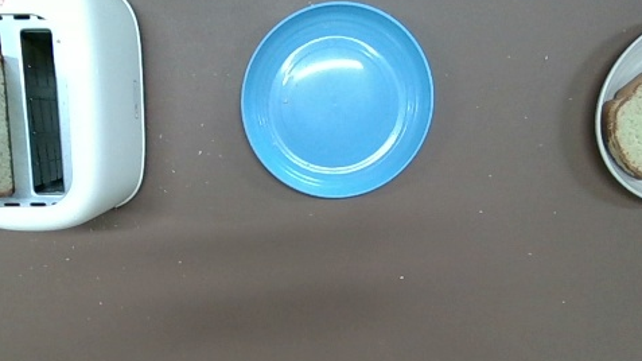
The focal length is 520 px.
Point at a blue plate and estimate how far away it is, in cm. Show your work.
Pixel: (338, 81)
Endpoints: (337, 2), (337, 197)
Size in pixels = 197 − 2 = 195 px
True size ≈ 19.7 cm
Depth = focal length × true size ÷ size in pixels = 520 × 19.7 ÷ 195 = 52.5 cm
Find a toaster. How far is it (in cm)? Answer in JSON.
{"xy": [63, 30], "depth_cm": 39.8}
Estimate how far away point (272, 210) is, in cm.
58.6
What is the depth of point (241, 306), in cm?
61.0
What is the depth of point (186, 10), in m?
0.54
